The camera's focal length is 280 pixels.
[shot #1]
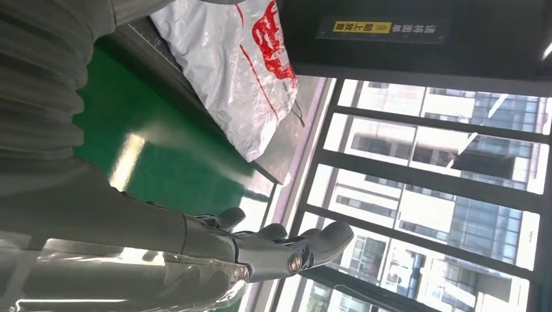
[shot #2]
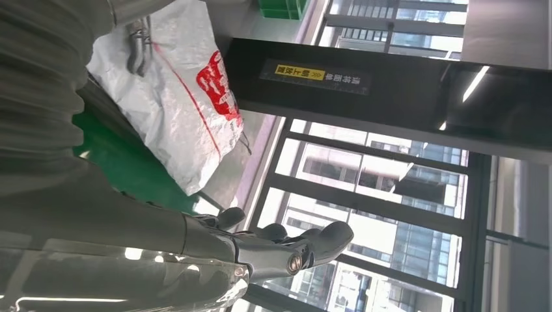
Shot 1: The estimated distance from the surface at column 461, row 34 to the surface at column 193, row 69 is 381mm.
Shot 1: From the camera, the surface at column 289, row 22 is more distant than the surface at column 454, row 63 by 122mm.
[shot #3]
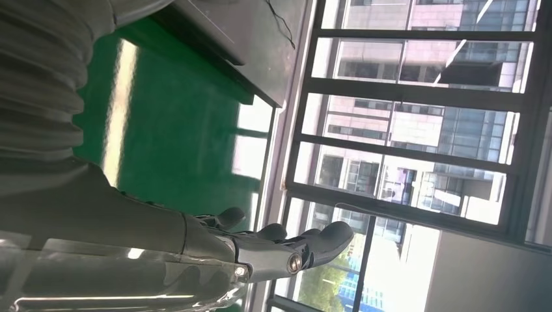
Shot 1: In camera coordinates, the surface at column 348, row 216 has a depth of 2863mm.
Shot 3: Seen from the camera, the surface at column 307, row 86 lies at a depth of 3158mm.
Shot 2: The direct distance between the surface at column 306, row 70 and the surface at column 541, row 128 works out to 361mm.
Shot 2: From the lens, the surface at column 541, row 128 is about 390mm away.
